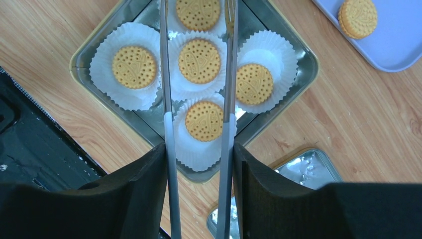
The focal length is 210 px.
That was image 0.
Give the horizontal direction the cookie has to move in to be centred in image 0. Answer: right
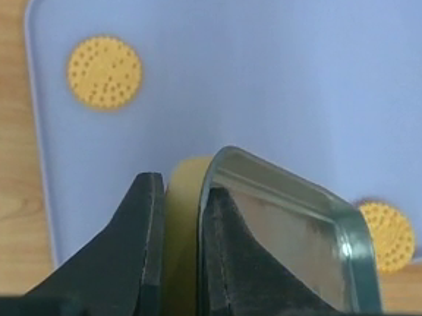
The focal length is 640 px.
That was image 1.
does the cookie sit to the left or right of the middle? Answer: left
